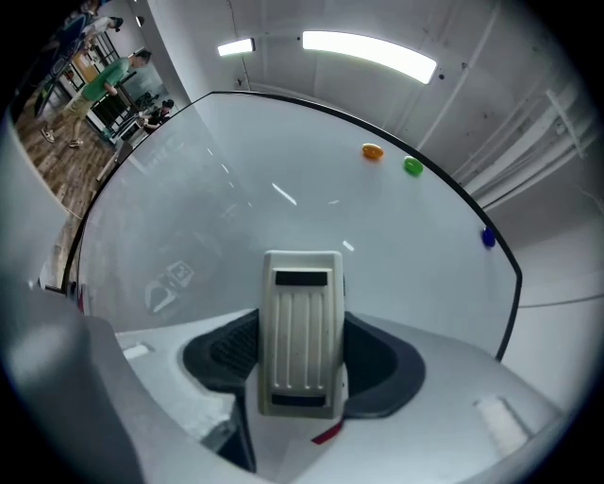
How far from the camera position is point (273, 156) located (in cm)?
17.8

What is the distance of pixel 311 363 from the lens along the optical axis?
7.0cm

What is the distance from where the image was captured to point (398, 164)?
16.3 centimetres

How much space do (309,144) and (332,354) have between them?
238 mm

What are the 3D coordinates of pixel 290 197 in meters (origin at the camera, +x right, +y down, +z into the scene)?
(-0.013, -0.048, 0.151)

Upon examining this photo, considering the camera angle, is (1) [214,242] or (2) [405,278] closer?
(2) [405,278]

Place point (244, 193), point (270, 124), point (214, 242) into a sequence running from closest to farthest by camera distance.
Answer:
point (214, 242), point (244, 193), point (270, 124)

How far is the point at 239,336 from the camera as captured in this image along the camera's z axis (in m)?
0.062

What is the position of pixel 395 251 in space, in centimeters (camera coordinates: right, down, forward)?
(9.0, 1.0, 12.3)

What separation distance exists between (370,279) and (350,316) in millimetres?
49

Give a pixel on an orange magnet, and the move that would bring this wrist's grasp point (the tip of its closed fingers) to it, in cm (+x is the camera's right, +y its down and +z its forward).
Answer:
[374, 151], offset (10.4, -17.5, 5.7)

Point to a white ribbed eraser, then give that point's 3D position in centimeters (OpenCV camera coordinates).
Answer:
(303, 330), at (0.0, 5.1, 7.5)

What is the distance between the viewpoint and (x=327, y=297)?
8.2 cm

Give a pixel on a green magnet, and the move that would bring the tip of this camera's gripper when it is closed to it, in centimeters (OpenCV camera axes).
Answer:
[412, 166], offset (16.0, -15.7, 4.9)

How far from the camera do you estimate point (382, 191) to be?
0.148 metres

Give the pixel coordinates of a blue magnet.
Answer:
[487,237]

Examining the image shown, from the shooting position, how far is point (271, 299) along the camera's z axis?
82mm

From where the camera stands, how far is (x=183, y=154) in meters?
0.211

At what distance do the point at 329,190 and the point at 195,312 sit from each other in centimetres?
18.8

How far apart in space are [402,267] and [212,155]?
1.004 ft

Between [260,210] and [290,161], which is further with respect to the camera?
[290,161]
